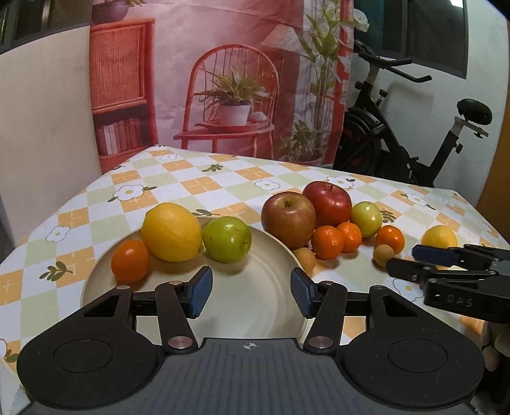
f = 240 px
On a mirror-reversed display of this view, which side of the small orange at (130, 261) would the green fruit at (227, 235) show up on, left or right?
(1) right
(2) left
(2) left
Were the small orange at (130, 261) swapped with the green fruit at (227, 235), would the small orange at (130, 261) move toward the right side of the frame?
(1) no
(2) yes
(2) yes
